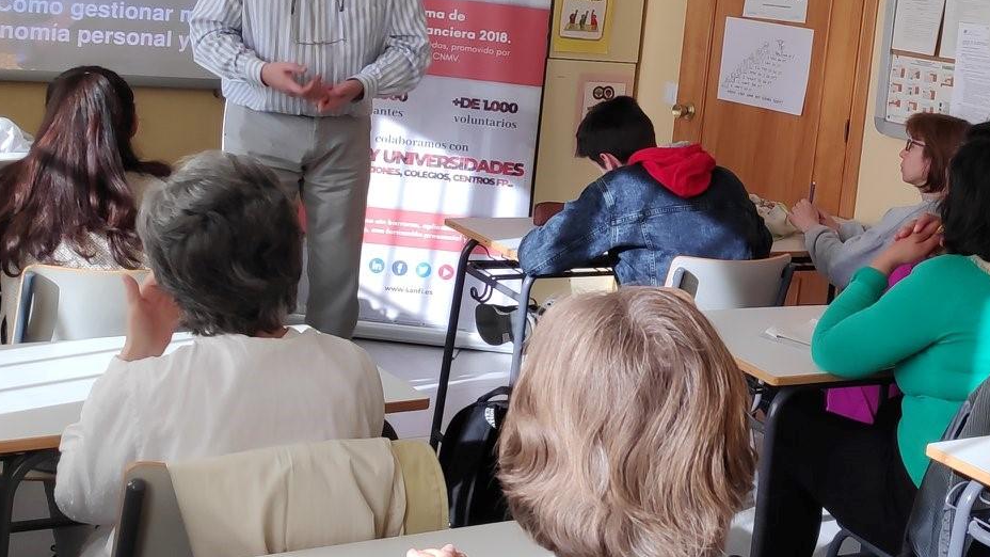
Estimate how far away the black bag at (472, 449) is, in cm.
242.0
